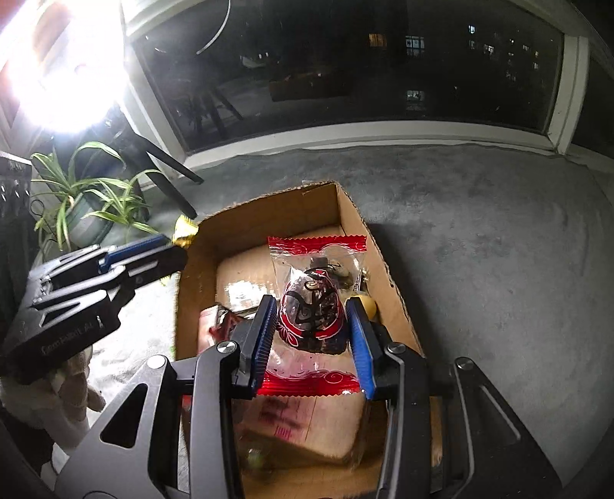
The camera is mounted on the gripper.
Where along the depth axis is the cardboard box at (269, 222), counting from the camera?
Answer:
25.5 centimetres
depth of the red-ended snack bag at (317, 307)
Answer:
10.1 centimetres
So how far away from us is the spot at (226, 347) in this picture?
Answer:
7.6 centimetres
Quick check: how far is the red-ended snack bag at (317, 307) from the carpet at (499, 249)?
Answer:
24.8 centimetres
Please verify whether the lens is less than 10 centimetres from the carpet at (499, 249). Return a boolean.
Answer:
false
Is the spot at (235, 231) more in the foreground than the spot at (400, 148)? Return a boolean.
Answer:
true
Assess if the spot at (341, 60) is at a larger distance from the camera than the spot at (341, 335). Return a boolean.
Answer:
true
